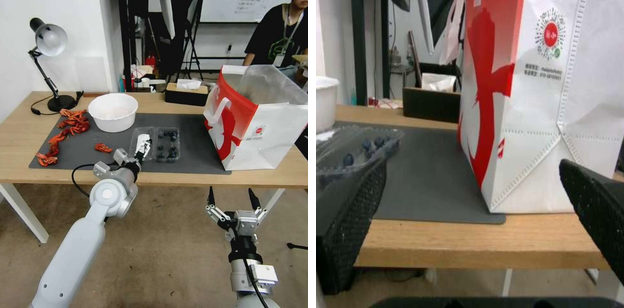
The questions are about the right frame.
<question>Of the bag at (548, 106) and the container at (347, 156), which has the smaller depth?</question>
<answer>The bag.</answer>
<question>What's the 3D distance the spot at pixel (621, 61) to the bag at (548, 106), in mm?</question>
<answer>104 millimeters.</answer>
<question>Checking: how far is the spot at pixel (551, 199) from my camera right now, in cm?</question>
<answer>32.0 centimeters.</answer>
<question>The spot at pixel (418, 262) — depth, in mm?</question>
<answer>238 millimeters.</answer>
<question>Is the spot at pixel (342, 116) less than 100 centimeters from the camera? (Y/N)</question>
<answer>Y.</answer>
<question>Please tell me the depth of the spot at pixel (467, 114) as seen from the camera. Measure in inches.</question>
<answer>15.5 inches.</answer>
